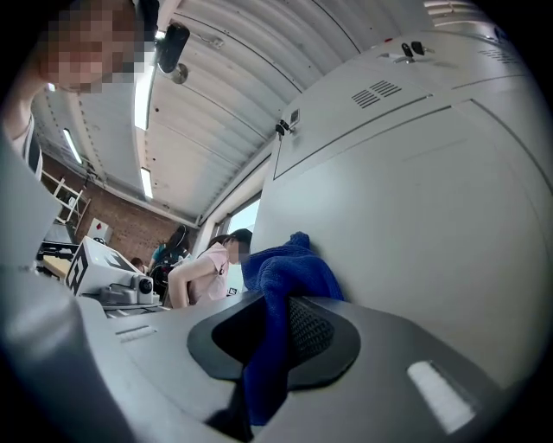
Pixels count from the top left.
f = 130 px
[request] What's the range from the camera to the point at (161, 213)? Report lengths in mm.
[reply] 3326mm from the camera.
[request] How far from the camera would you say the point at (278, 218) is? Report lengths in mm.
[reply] The depth is 174mm.
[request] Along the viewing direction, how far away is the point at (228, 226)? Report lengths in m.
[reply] 2.918m, roughly.
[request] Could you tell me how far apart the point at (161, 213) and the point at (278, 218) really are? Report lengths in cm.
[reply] That's roughly 482.9cm.
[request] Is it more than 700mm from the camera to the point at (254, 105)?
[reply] Yes.
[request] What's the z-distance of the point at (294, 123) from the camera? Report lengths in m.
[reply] It's about 0.277m away.
